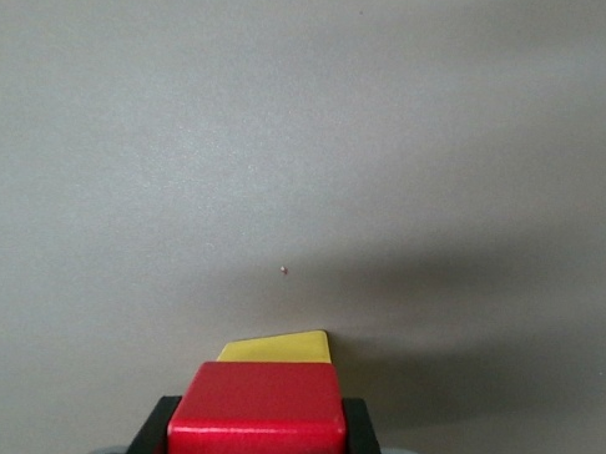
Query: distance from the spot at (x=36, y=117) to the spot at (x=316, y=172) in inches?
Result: 5.4
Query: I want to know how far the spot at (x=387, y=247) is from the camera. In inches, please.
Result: 9.2
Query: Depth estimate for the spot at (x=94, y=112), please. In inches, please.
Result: 9.1
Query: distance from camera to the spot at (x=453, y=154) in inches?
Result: 9.1
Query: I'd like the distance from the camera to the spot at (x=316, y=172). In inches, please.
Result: 9.1
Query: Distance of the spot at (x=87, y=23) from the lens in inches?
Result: 9.0
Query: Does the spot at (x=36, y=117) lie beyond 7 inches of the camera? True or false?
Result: True.
